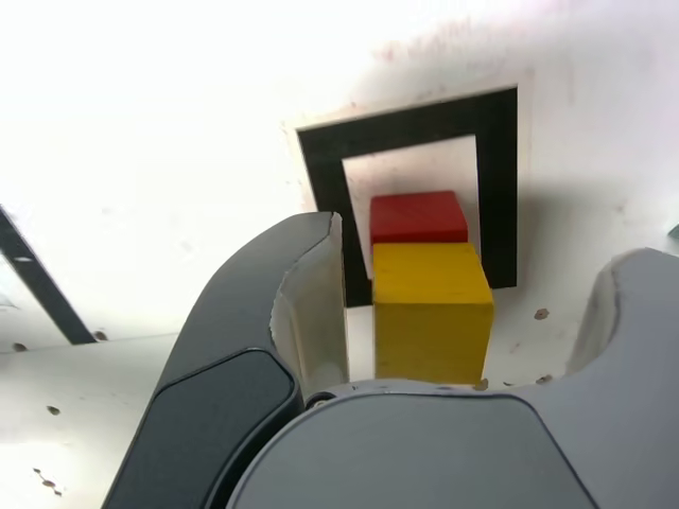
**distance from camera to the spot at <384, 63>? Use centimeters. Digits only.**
17.3

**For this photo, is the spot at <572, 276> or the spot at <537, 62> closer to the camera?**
spot at <537, 62>

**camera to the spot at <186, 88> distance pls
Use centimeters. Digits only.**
18.4

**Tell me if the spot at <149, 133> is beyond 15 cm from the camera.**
Yes

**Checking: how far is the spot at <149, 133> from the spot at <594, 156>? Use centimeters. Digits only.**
20.7

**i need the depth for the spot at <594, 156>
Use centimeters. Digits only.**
18.7

